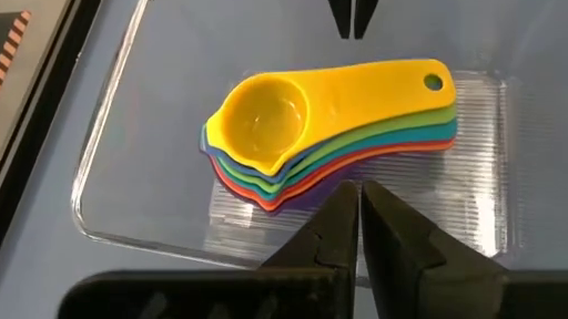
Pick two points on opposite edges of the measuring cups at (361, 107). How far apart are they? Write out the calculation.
True span: about 14.1 cm
Endpoints: (211, 162), (450, 75)
Span in pixels = sqrt((450 - 211)^2 + (162 - 75)^2) = 254 px
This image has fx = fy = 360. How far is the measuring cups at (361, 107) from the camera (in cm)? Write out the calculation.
Depth = focal length * true span / span in pixels = 360 * 14.1 / 254 = 20.0 cm
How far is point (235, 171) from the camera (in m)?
0.196
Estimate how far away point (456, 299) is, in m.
0.045
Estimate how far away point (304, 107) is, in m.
0.192
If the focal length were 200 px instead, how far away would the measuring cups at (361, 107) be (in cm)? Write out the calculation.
Depth = focal length * true span / span in pixels = 200 * 14.1 / 254 = 11.1 cm
